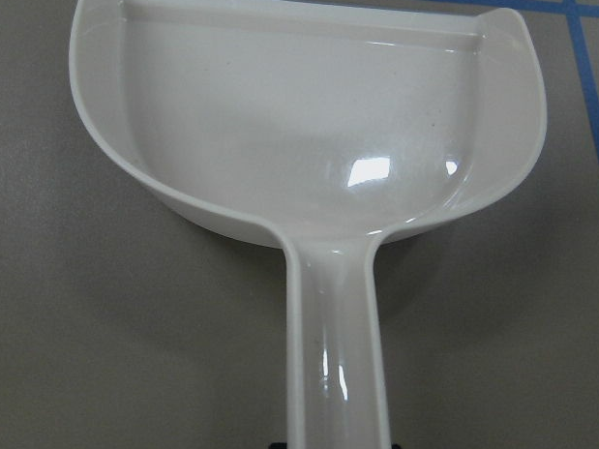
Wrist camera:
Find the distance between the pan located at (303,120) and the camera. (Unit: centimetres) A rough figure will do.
Approximately 25 centimetres.
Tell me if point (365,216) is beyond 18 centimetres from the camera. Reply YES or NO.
YES
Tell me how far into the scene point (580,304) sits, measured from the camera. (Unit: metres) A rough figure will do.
I'd say 0.25 metres.
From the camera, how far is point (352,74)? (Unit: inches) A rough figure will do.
I'd estimate 10 inches.
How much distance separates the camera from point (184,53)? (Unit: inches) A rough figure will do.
That's 10 inches.
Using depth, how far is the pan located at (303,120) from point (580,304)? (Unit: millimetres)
It's about 184 millimetres.
